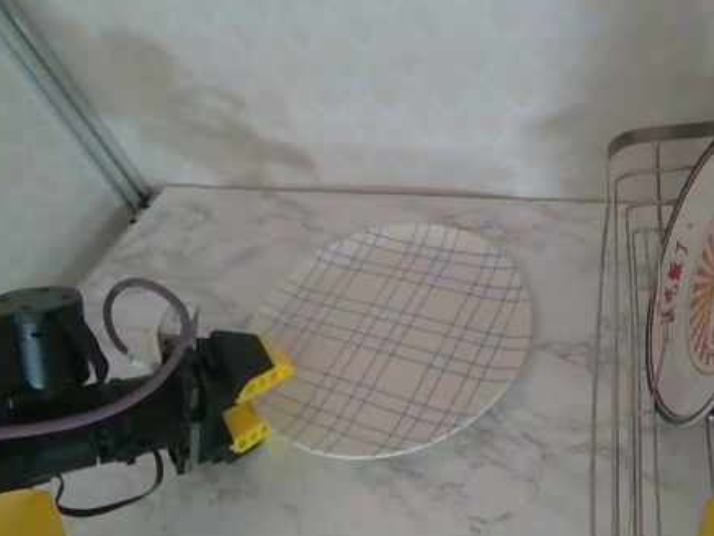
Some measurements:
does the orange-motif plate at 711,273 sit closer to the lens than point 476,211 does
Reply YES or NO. YES
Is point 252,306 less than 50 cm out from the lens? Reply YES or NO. NO
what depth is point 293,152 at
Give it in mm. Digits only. 719
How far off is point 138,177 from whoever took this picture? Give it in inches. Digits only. 35.3
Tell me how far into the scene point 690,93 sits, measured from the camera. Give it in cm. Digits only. 47.6
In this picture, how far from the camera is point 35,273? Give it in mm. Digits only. 813
